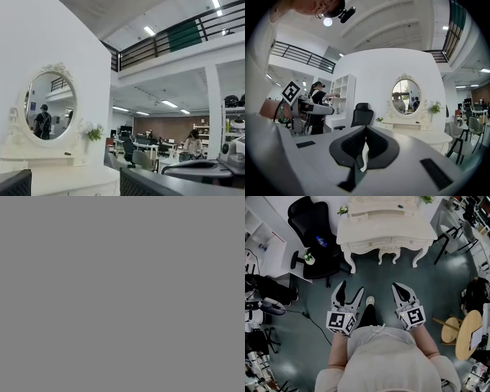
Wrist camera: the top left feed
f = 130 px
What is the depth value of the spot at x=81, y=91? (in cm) 113.7 centimeters
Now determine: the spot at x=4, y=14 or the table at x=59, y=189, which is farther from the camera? The spot at x=4, y=14
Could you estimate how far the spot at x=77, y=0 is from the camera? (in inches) 153.0 inches
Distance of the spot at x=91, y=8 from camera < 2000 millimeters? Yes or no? No
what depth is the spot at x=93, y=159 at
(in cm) 115.3 centimeters
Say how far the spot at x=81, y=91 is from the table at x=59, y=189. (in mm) 849 millimeters
